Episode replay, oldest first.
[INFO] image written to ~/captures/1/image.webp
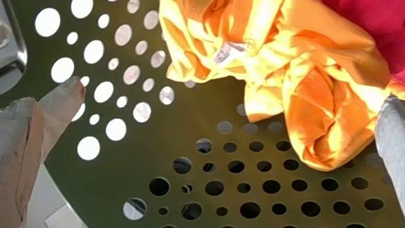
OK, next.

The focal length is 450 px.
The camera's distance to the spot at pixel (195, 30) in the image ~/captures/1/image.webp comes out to 0.325 metres.
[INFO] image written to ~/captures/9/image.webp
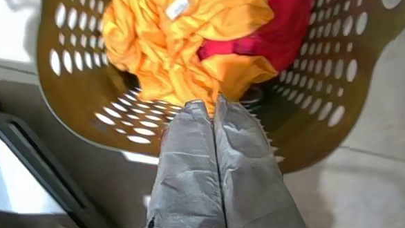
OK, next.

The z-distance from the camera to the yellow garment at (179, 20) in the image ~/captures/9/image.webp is 0.488 metres.
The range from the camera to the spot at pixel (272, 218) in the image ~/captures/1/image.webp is 0.362 metres.
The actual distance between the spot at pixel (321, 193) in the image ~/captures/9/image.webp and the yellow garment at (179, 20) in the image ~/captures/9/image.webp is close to 0.352 metres.
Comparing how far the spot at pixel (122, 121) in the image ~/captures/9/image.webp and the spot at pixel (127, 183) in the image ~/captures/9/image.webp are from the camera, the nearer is the spot at pixel (122, 121) in the image ~/captures/9/image.webp.
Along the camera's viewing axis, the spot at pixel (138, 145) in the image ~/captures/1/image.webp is 0.399 metres out.
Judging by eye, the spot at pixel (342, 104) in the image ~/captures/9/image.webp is 0.391 metres from the camera.
